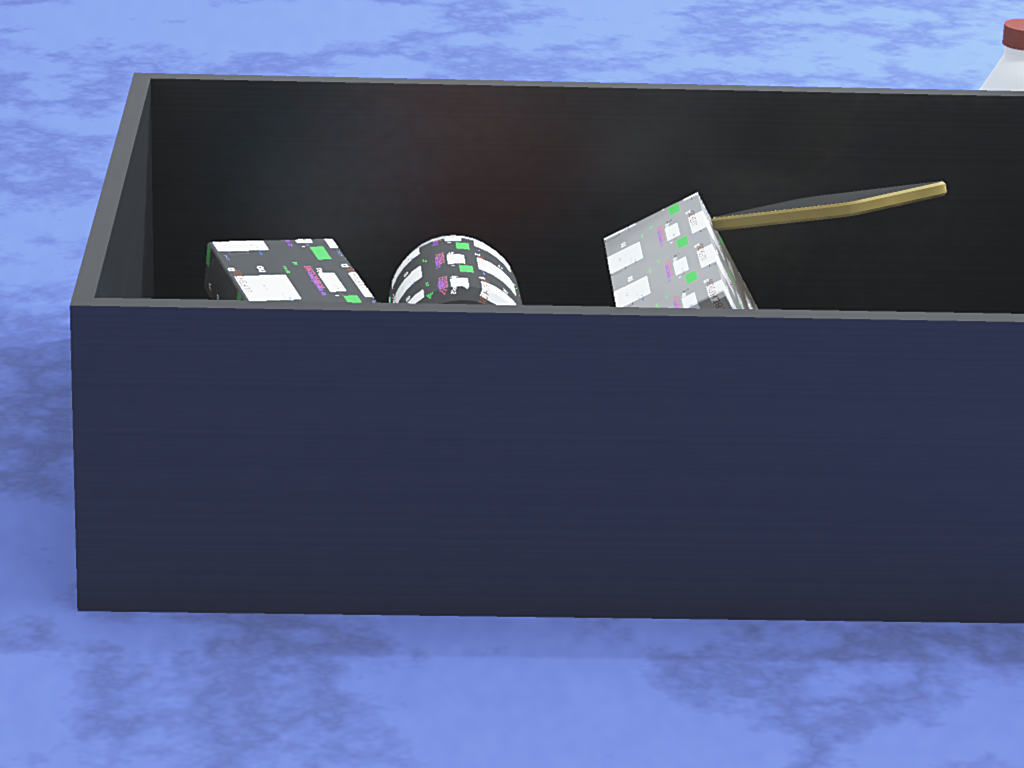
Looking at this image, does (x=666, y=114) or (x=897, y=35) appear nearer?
(x=666, y=114)

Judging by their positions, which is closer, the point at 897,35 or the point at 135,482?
the point at 135,482

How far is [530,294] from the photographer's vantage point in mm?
1942

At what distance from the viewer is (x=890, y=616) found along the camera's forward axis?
1.60 metres

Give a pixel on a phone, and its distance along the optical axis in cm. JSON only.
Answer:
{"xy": [829, 206], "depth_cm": 174.3}

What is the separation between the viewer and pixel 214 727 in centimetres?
147.5

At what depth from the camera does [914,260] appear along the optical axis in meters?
1.94

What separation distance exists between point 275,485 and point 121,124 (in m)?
0.33

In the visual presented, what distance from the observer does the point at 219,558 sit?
157.5cm

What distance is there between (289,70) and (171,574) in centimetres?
97.8

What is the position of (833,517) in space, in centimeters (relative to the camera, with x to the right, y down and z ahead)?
(16.6, 6.9, 157.8)

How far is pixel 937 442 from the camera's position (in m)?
1.56

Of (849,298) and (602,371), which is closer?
(602,371)

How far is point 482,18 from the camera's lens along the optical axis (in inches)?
104.37

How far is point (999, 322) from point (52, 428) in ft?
1.91

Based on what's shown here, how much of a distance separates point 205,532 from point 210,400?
0.242ft

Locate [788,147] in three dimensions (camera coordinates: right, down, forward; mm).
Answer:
(173, -148, 1910)

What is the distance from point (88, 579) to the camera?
1.58 m
